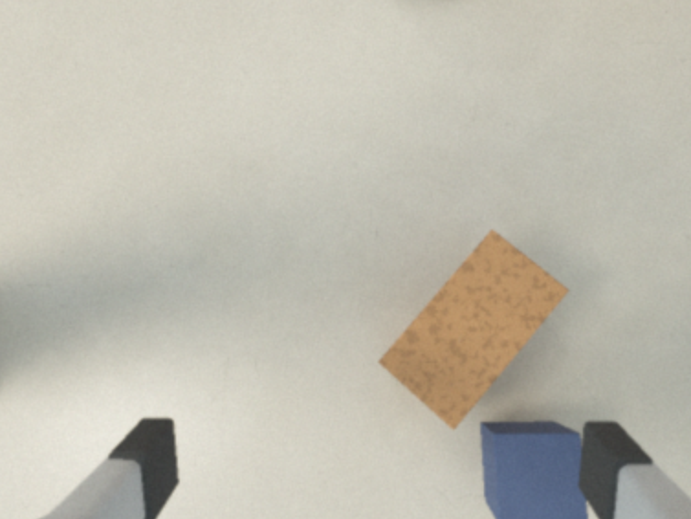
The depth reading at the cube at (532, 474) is 17.9 cm.
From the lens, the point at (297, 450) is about 22.2 cm away.
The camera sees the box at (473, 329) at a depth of 17.7 cm.
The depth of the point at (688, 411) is 20.6 cm.
